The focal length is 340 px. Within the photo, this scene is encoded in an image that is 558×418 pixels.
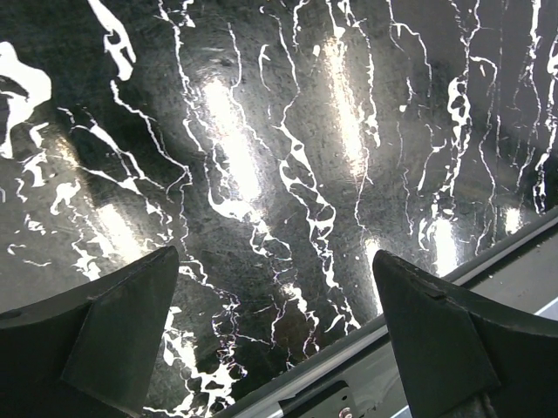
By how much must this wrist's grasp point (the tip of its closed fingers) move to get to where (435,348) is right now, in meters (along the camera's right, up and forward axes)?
(0.044, -0.018, -0.058)

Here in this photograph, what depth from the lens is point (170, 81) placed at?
0.20 metres

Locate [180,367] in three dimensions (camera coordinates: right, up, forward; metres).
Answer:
(-0.079, -0.123, 0.268)

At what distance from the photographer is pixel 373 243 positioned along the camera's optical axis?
1.016 feet

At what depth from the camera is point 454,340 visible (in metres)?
0.08

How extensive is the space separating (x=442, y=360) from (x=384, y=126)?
0.22m

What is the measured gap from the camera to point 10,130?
6.89 inches

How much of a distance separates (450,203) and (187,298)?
0.26 metres

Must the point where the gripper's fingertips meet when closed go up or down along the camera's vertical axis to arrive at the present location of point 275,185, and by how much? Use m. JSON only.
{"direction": "up", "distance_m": 0.039}

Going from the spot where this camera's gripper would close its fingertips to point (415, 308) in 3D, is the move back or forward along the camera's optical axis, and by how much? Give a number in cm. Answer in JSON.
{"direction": "back", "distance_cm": 4.5}

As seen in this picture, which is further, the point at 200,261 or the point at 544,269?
the point at 544,269

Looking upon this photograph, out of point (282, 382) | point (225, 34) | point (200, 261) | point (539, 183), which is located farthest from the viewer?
point (539, 183)

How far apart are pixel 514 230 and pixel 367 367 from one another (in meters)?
0.24

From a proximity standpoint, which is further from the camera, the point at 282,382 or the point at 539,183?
the point at 539,183

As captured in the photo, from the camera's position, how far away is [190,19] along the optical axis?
0.19 m

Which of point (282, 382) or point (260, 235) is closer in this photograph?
point (260, 235)

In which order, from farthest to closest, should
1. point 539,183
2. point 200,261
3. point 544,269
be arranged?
1. point 544,269
2. point 539,183
3. point 200,261

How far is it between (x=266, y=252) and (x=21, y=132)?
170 mm

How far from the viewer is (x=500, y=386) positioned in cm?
6.6

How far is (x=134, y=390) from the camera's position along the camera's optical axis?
0.10 metres

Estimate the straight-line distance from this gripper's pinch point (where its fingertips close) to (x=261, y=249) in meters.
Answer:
0.11

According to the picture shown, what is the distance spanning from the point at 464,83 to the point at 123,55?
268mm

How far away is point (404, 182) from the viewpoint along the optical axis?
0.986ft

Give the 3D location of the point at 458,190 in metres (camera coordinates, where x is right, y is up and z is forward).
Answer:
(0.176, 0.022, 0.334)

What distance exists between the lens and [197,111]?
0.21m

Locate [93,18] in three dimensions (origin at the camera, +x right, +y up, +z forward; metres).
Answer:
(-0.097, 0.100, 0.174)

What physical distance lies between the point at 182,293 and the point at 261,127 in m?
0.13
